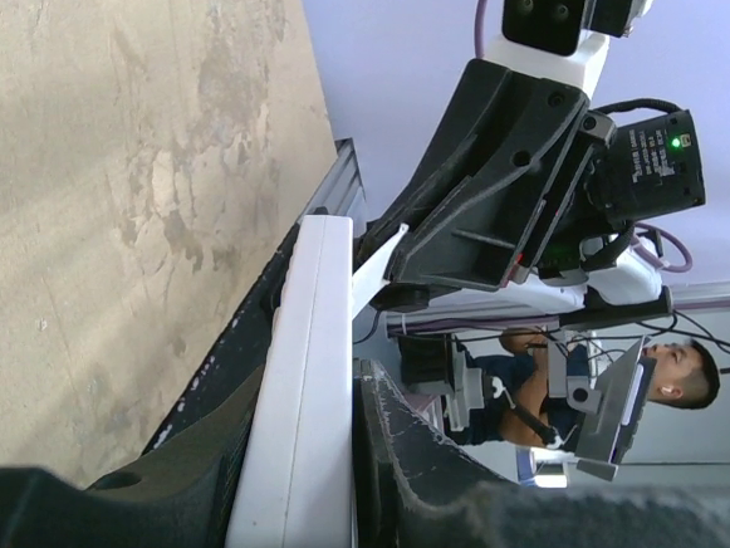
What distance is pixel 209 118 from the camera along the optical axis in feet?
1.32

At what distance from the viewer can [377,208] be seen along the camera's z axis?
828 mm

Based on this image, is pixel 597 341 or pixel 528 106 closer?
pixel 528 106

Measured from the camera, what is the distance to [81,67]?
0.904ft

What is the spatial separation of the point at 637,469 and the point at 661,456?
0.512 feet

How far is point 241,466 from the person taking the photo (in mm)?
86

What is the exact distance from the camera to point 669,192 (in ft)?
0.98

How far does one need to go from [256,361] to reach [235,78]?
235mm

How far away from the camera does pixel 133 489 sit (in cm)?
6.4

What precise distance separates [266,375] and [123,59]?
272mm

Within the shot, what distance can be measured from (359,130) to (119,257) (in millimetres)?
523

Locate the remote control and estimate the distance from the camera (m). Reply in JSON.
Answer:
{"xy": [312, 351], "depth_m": 0.121}

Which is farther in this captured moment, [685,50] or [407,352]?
[407,352]

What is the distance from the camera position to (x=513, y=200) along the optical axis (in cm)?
26.0

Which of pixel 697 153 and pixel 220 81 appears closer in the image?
pixel 697 153

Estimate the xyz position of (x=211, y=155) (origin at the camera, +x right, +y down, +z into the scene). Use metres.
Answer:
(-0.114, -0.088, 0.399)

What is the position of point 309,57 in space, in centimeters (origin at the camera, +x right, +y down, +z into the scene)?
(-6.8, -26.2, 65.3)

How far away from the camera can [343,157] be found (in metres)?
0.74
